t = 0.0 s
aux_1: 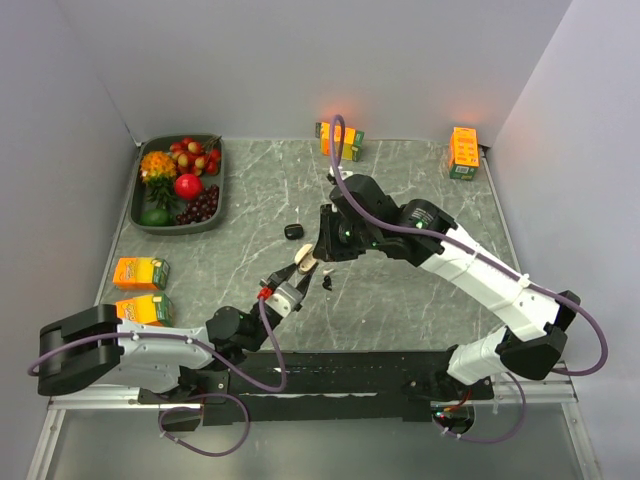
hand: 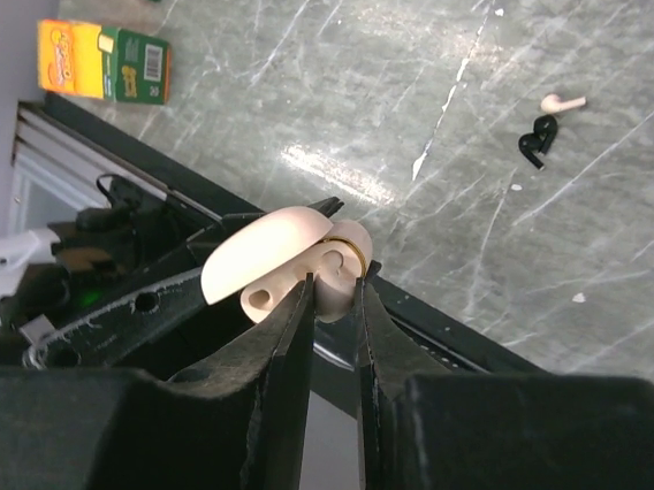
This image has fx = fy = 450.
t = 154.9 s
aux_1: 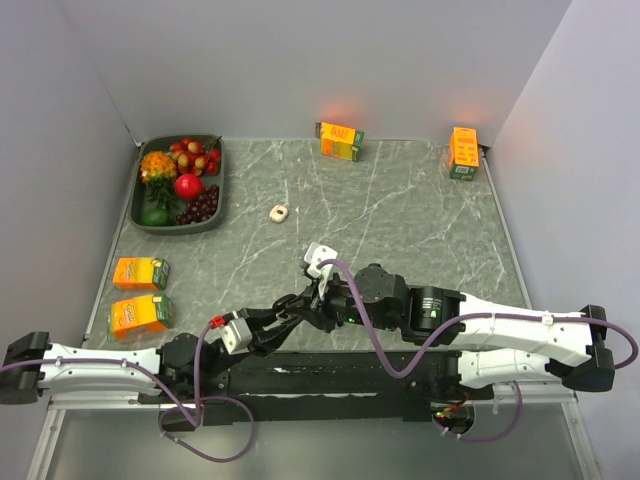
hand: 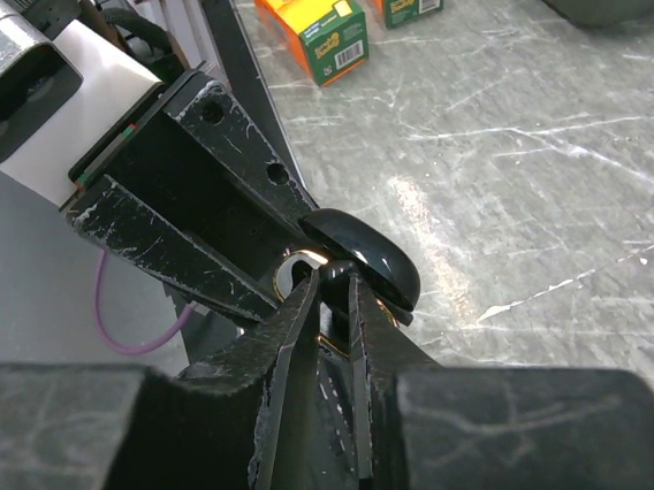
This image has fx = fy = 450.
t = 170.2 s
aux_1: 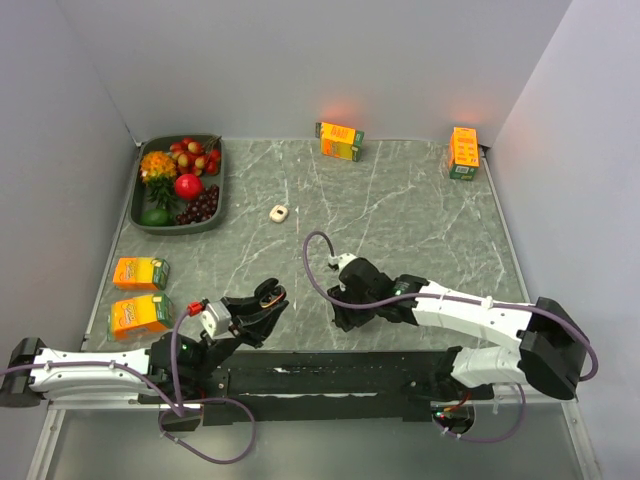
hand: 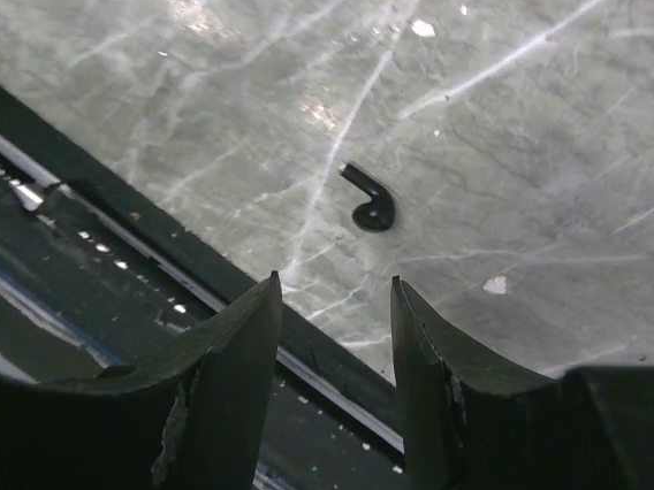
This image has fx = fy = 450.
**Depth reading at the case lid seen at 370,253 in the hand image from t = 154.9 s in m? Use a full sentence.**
The camera is separated from the case lid seen at 370,253 in the hand image from t = 154.9 s by 0.149 m.

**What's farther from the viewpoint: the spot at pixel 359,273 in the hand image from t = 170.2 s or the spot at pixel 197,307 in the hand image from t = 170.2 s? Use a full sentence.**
Between the spot at pixel 359,273 in the hand image from t = 170.2 s and the spot at pixel 197,307 in the hand image from t = 170.2 s, the greater distance from the camera belongs to the spot at pixel 197,307 in the hand image from t = 170.2 s.

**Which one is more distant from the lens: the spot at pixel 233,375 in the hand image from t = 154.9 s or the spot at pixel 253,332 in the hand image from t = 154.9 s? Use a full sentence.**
Between the spot at pixel 233,375 in the hand image from t = 154.9 s and the spot at pixel 253,332 in the hand image from t = 154.9 s, the greater distance from the camera belongs to the spot at pixel 253,332 in the hand image from t = 154.9 s.

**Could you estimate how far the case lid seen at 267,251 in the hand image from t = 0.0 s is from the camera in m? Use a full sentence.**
The case lid seen at 267,251 in the hand image from t = 0.0 s sits 0.140 m from the camera.

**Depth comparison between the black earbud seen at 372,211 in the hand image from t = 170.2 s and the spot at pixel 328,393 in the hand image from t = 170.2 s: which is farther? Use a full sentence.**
Comparing the spot at pixel 328,393 in the hand image from t = 170.2 s and the black earbud seen at 372,211 in the hand image from t = 170.2 s, the more distant object is the spot at pixel 328,393 in the hand image from t = 170.2 s.

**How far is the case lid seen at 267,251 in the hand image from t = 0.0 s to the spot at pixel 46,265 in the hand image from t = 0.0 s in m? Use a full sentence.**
The Euclidean distance from the case lid seen at 267,251 in the hand image from t = 0.0 s to the spot at pixel 46,265 in the hand image from t = 0.0 s measures 0.241 m.

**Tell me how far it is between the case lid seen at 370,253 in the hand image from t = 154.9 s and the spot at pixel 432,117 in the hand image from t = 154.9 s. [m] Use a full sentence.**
From the case lid seen at 370,253 in the hand image from t = 154.9 s to the spot at pixel 432,117 in the hand image from t = 154.9 s it is 0.363 m.

